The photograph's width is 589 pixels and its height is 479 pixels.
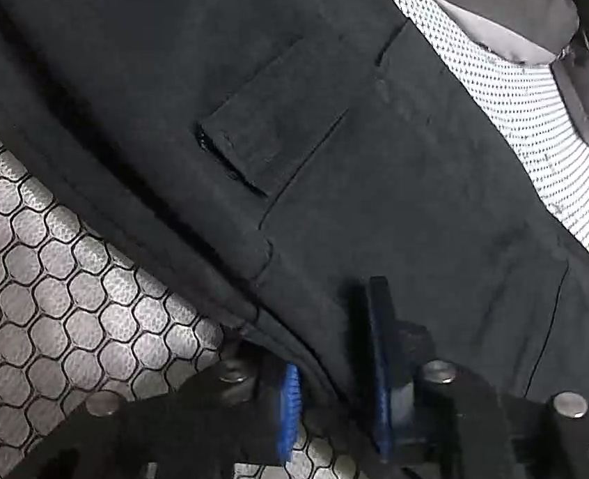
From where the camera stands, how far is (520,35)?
1.134ft

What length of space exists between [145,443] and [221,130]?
0.09 metres

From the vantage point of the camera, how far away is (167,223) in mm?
106

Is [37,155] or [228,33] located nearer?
[37,155]

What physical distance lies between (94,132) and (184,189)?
0.094ft

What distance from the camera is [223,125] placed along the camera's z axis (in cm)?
11.9

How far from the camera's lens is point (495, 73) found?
1.049 ft

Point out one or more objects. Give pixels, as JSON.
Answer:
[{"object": "flap pocket", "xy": [273, 123]}]

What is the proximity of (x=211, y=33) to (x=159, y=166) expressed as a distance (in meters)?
0.05

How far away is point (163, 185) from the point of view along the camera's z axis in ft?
0.34

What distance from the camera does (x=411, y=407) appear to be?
7.6 cm

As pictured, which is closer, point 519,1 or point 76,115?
point 76,115

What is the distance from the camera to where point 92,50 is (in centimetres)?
9.6

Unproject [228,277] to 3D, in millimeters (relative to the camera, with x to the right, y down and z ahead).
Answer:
(-17, 10, 107)

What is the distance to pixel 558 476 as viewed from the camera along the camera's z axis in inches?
2.02

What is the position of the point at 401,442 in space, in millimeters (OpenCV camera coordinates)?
(18, 38, 70)

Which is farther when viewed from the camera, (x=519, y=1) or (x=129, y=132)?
(x=519, y=1)

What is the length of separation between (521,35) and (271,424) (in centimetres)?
42.9
